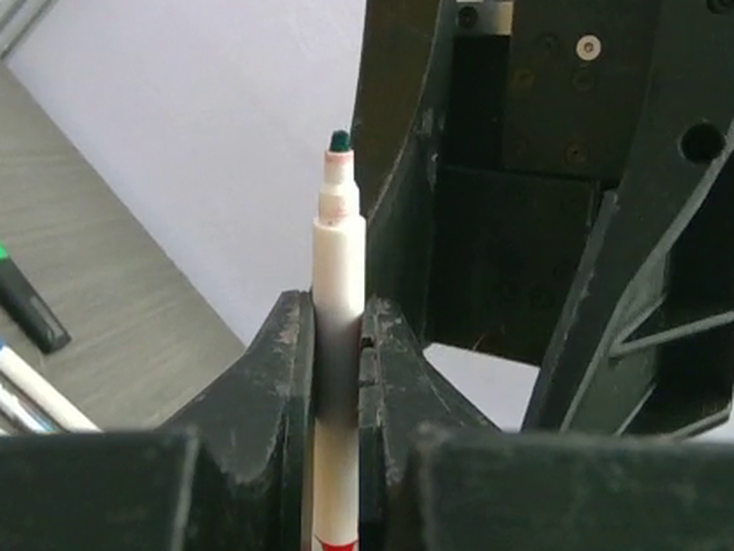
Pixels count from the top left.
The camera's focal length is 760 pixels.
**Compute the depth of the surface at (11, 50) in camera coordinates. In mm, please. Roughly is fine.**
756 mm

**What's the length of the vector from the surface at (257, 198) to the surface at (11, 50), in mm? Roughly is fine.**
305 mm

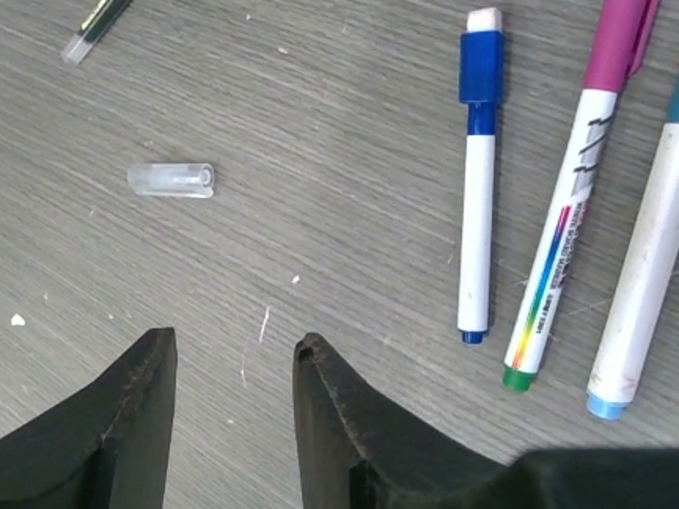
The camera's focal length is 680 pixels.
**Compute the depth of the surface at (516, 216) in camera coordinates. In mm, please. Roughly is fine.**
241 mm

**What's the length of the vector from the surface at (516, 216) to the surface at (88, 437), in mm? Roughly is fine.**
185 mm

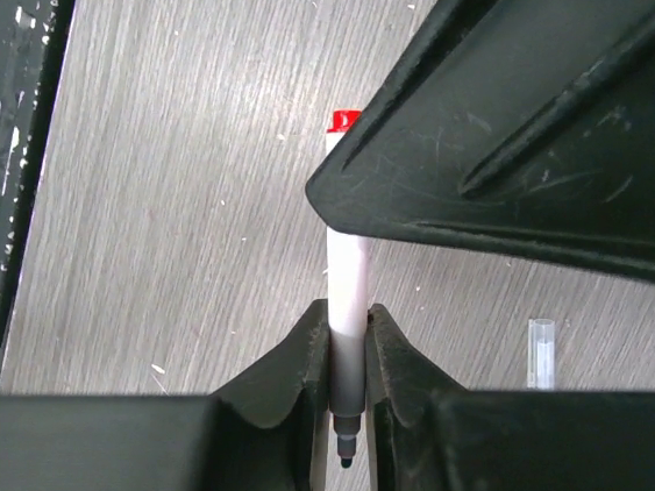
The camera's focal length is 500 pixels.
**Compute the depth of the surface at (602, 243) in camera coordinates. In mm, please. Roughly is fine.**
74 mm

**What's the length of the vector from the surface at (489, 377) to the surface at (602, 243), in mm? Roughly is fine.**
231 mm

